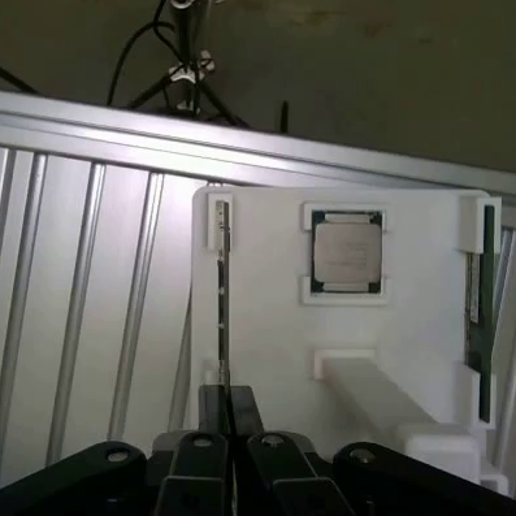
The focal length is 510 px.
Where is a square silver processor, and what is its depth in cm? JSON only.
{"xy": [347, 237], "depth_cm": 32.4}
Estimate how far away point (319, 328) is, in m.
0.34
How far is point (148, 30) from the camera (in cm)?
119.1
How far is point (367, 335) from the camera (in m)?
0.34
